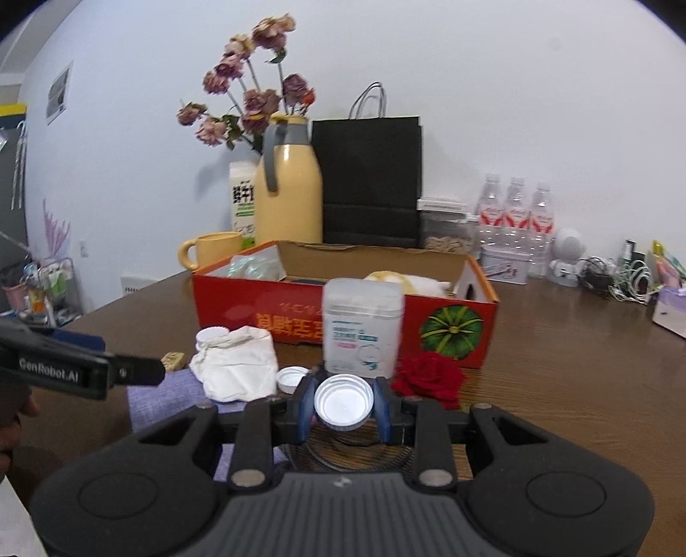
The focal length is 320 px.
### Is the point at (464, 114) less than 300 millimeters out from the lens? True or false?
false

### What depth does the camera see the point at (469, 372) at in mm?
Roughly 288 millimeters from the viewpoint.

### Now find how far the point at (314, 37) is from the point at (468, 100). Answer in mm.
Just about 446 millimeters.

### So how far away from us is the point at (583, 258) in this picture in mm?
Looks like 615 millimeters.

